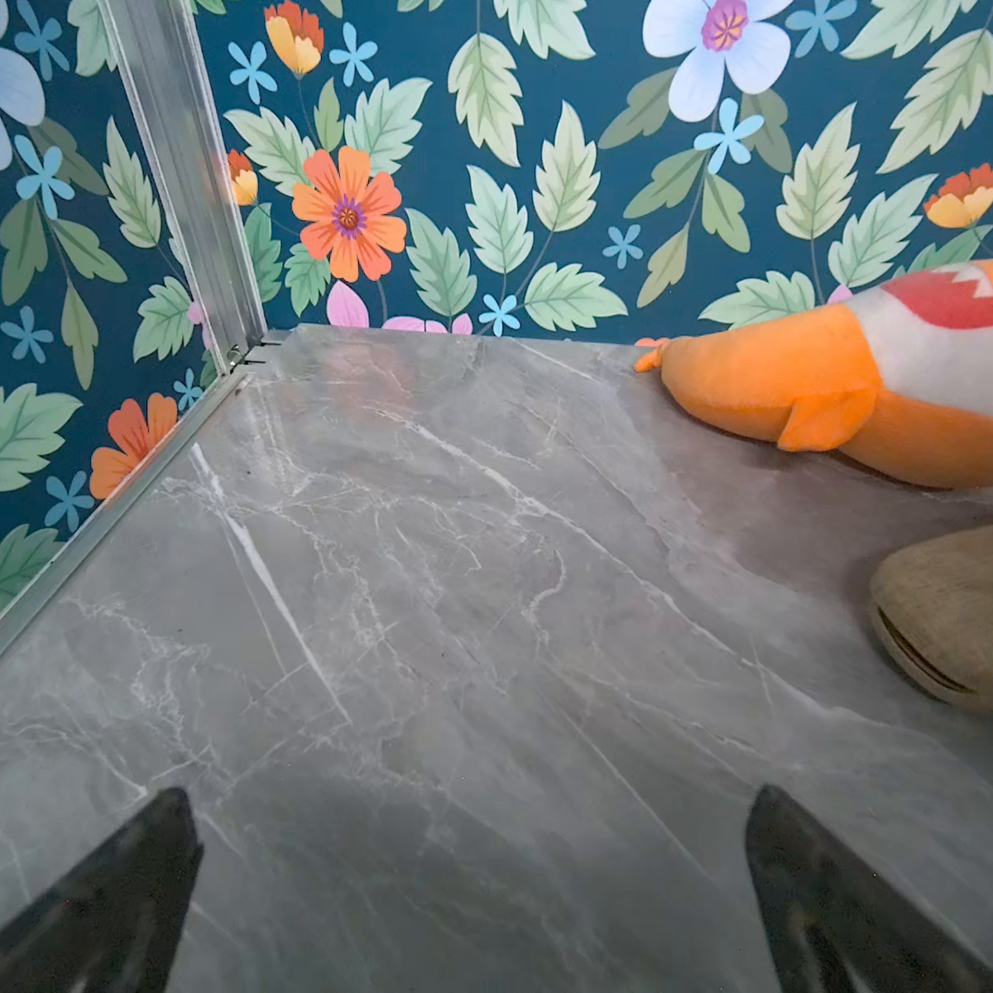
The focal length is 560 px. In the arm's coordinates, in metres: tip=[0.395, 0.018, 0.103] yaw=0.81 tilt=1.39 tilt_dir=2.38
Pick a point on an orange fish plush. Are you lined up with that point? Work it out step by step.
Orange fish plush: at (973, 374)
Spot straight below the gripper: (484, 987)
Error right in the picture: about 0.211 m
Error up in the picture: about 0.173 m
Picture right, in the arm's axes = (cos(yaw), sin(yaw)) = (cos(0.81), sin(0.81)) = (0.689, 0.724)
Picture up, in the arm's axes = (-sin(yaw), cos(yaw)) = (-0.724, 0.689)
Move = error right * picture right + error up * picture up = 0.211 * (0.689, 0.724) + 0.173 * (-0.724, 0.689) = (0.020, 0.272) m
Goal = tip + move = (0.395, 0.018) + (0.020, 0.272) = (0.415, 0.290) m
Distance to move = sqrt(0.020^2 + 0.272^2) = 0.273 m
Lined up (within 0.02 m)? 0.273 >= 0.02, so no
